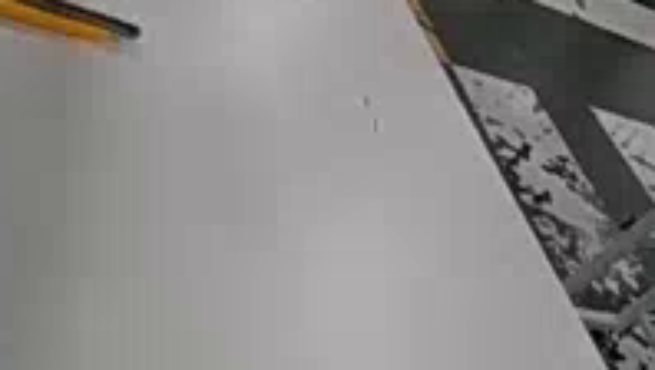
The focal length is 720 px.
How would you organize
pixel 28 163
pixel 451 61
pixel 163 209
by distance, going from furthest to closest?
pixel 451 61
pixel 163 209
pixel 28 163

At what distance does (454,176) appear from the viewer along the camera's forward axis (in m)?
0.68

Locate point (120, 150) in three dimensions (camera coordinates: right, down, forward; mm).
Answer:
(-144, -24, 487)

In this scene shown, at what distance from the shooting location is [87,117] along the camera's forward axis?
49.1 centimetres

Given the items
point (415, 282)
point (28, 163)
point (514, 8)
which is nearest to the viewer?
point (28, 163)

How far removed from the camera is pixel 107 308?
0.40 meters

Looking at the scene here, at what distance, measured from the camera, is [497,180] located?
71.4cm

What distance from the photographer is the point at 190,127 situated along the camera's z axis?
540 millimetres

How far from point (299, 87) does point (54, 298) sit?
331 millimetres

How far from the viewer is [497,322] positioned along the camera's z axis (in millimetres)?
570

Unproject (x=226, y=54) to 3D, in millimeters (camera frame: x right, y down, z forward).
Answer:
(-91, -117, 632)

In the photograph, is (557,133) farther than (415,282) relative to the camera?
Yes

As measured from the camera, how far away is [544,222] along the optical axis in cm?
219.8

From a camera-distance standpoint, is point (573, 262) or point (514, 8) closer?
point (573, 262)

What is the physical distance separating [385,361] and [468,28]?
8.475ft

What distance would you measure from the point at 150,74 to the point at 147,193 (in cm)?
12.9

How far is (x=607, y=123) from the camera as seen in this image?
2941mm

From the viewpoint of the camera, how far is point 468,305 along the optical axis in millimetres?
564

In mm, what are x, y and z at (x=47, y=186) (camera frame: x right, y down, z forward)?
(-175, 1, 435)

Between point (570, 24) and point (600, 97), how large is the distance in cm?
63.2

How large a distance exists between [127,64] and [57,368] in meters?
0.27

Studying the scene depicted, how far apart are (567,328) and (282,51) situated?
0.34m

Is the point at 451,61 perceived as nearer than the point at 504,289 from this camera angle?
No
